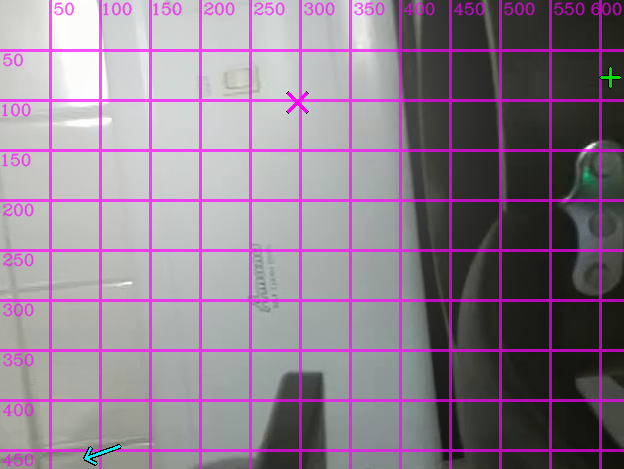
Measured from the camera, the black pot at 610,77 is 0.232m away.
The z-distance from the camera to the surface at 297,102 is 0.504m.
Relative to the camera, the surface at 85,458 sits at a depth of 0.617m.
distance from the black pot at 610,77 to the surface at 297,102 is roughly 0.288m
